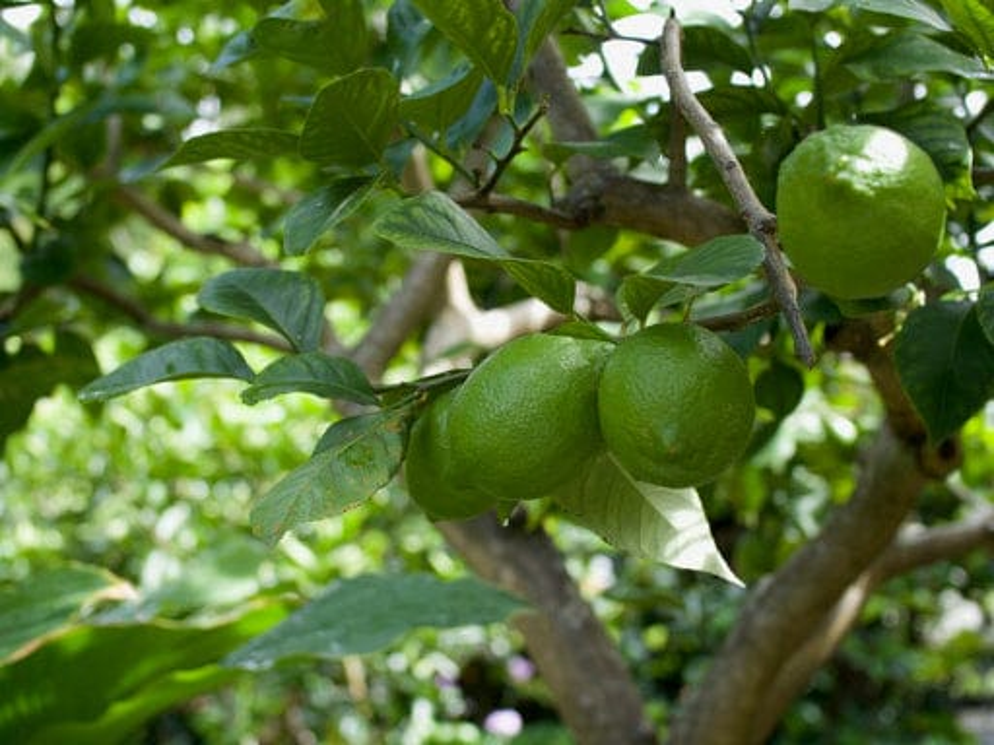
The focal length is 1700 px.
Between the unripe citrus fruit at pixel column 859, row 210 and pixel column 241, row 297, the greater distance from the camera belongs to pixel column 241, row 297.
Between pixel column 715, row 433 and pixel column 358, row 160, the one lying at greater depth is pixel column 358, row 160.
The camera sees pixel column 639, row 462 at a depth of 64.1cm.
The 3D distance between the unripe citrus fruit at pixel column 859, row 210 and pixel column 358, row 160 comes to 27.3cm.
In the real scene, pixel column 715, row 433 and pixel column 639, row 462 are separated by 3.0cm, point to point.
